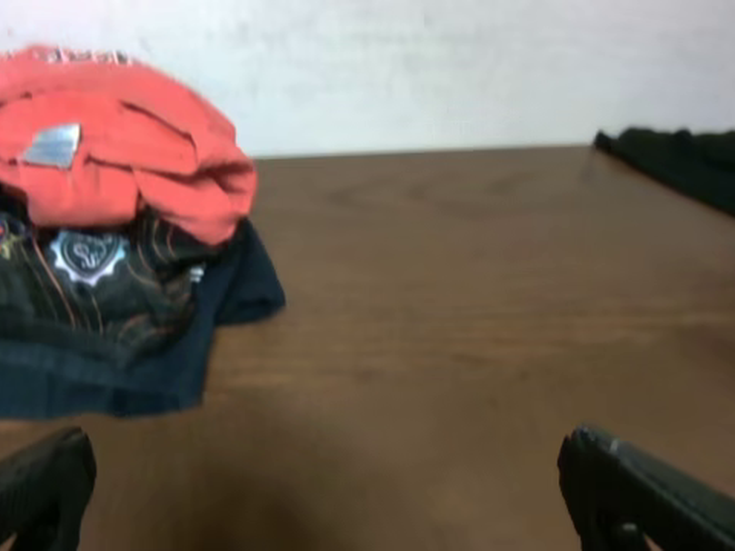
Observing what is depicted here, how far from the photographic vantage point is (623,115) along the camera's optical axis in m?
0.723

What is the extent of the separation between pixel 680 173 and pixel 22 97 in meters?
0.726

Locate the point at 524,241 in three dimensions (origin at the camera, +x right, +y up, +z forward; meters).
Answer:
(0.162, 0.036, 0.529)

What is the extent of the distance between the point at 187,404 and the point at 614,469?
303 millimetres

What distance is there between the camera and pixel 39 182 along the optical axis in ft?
0.989

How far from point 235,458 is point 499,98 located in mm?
541

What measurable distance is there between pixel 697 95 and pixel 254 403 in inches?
29.90

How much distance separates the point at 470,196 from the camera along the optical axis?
58.6cm

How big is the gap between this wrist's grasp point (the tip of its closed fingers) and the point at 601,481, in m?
0.048

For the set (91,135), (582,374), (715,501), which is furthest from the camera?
(582,374)

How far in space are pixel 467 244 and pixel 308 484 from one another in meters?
0.300

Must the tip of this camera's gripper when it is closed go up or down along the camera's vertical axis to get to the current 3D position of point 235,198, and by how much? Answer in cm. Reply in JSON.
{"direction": "up", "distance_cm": 9.1}

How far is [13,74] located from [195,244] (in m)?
0.182

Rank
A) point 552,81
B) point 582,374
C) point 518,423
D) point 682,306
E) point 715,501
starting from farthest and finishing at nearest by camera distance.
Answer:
point 552,81 > point 682,306 > point 582,374 > point 518,423 > point 715,501

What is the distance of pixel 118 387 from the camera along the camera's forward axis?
12.40 inches

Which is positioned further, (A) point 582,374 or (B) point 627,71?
(B) point 627,71

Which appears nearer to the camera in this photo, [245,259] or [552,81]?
[245,259]

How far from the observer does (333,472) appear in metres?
0.311

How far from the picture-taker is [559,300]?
465 millimetres

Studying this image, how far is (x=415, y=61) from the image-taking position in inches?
22.84

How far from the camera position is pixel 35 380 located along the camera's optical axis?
0.312 metres

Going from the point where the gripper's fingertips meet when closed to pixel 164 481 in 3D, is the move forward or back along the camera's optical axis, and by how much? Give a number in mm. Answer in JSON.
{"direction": "forward", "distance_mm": 196}

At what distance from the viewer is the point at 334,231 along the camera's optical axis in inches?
19.83

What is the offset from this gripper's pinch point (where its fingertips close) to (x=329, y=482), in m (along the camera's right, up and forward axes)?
(-0.015, -0.094, 0.211)

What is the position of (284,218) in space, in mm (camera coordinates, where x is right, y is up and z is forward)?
(-87, 60, 513)

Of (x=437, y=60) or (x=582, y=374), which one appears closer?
(x=582, y=374)

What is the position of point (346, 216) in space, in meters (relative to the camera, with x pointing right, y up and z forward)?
(-0.023, 0.062, 0.528)
